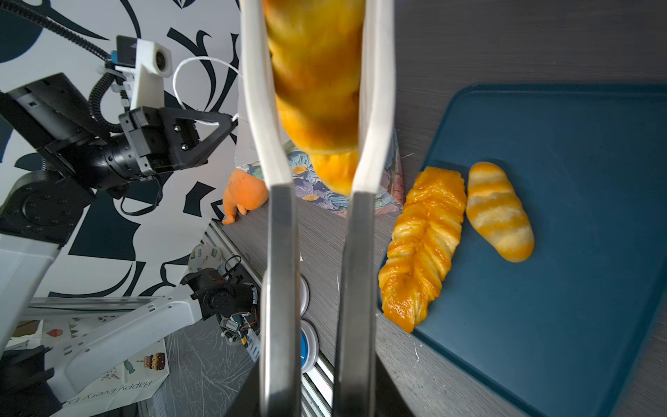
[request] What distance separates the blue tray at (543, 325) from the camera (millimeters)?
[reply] 273 millimeters from the camera.
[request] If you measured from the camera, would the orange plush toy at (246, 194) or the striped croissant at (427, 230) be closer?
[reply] The striped croissant, it seems.
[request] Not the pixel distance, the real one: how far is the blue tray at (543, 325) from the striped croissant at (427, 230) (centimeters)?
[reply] 15.8 centimeters
